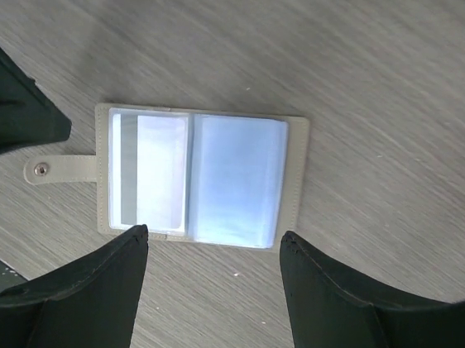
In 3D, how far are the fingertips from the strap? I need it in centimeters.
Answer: Close to 15.8 cm.
